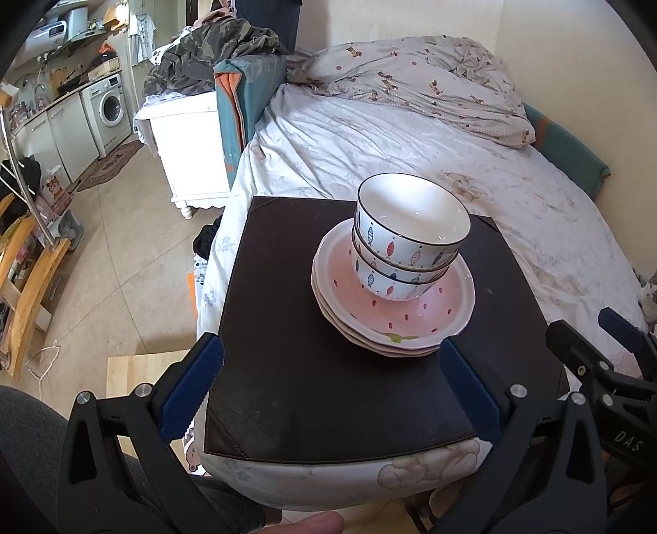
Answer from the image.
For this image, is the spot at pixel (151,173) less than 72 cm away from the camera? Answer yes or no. no
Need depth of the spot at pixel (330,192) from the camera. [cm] It's 45.8 cm away.
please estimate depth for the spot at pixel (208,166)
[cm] 81.8 cm or so.
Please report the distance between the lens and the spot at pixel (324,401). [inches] The spot at pixel (324,401) sits about 8.9 in away.
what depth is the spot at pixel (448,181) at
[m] It's about 0.540 m away.
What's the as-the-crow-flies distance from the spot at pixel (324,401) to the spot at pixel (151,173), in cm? 177.5 cm
